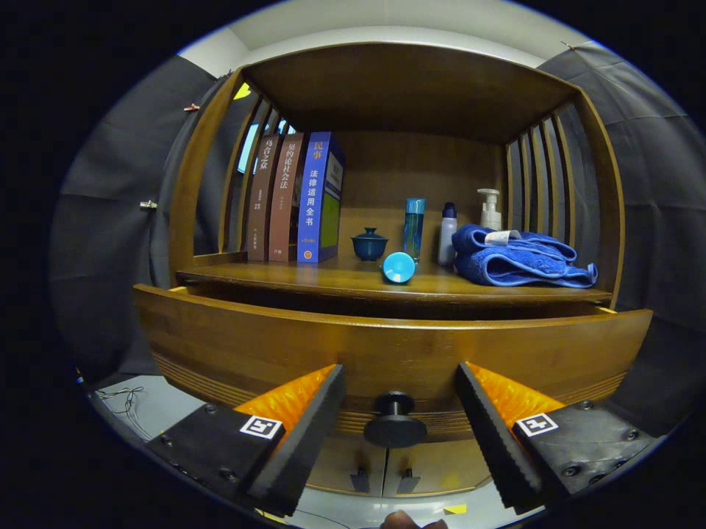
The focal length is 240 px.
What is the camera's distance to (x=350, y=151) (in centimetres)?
52.5

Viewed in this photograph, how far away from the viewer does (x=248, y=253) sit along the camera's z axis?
0.40 metres

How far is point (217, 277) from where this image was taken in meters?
0.23

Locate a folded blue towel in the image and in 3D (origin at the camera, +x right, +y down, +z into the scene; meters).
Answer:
[519, 257], at (0.182, -0.011, 0.220)

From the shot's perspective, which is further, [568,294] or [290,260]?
[290,260]

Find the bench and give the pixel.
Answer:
[335, 279]

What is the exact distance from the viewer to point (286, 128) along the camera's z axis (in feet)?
1.46

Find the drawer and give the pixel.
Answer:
[394,345]

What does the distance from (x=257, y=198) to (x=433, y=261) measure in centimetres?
37.1

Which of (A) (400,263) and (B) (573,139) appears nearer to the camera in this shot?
(A) (400,263)

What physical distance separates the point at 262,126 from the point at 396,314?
0.43 meters

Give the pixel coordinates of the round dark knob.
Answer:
(394, 422)

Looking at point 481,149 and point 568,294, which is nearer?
point 568,294

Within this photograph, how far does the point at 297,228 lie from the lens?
0.42m

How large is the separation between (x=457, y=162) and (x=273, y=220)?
1.435ft

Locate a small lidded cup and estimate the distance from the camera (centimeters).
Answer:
(369, 244), 42.8 centimeters

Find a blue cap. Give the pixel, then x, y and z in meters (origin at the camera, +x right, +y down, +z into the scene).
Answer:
(398, 267), at (0.043, 0.003, 0.225)

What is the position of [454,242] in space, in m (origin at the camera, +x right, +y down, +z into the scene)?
(0.152, -0.041, 0.343)

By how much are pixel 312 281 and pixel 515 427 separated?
21.6cm

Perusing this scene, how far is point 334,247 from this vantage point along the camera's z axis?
1.704 ft

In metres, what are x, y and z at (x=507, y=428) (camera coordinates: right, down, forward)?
(0.053, 0.070, 0.054)

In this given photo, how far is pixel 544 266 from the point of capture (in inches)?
8.27

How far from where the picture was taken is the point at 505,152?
45.0cm
